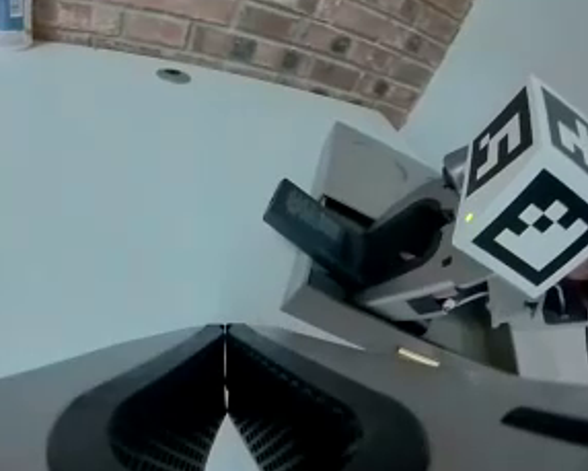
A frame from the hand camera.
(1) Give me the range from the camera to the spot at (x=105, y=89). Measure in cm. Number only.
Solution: 34.0
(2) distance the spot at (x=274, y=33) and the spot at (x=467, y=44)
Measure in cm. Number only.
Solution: 42.4
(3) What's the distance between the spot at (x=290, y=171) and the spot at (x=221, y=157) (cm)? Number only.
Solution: 9.1
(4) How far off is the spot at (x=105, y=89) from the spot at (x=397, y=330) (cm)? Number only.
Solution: 43.9
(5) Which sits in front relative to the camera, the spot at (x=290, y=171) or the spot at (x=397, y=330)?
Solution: spot at (x=397, y=330)
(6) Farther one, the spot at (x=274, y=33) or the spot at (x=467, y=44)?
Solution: spot at (x=467, y=44)
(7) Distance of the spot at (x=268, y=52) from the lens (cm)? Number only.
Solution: 51.4
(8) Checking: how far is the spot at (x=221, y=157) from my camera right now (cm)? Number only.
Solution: 34.6
